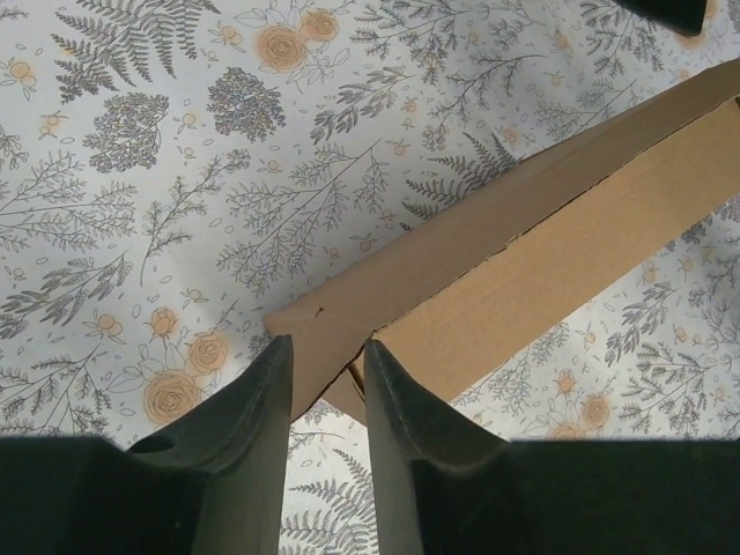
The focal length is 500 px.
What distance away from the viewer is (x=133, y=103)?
1.193 feet

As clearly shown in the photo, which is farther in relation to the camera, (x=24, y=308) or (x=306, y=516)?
(x=306, y=516)

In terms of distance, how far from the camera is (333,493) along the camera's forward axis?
0.37m

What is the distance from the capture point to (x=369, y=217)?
1.334 ft

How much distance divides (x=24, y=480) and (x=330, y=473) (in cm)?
36.7

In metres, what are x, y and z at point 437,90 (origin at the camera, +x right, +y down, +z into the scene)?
(0.058, -0.163, 0.440)

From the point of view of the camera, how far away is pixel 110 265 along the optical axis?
344 millimetres

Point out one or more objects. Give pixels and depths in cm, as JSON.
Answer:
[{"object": "box", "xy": [562, 254], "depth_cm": 23.0}]

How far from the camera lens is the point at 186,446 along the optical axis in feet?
0.22

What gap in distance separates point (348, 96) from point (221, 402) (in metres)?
0.37

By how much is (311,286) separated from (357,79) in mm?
180

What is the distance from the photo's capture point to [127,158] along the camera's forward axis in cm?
35.7

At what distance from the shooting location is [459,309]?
21.1cm

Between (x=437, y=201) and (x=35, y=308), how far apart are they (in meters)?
0.32

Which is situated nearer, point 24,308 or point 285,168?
point 24,308

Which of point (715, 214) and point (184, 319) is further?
point (715, 214)

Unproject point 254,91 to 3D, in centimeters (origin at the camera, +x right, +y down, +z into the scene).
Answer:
(-9.2, -14.8, 39.2)

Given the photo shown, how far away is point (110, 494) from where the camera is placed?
34mm
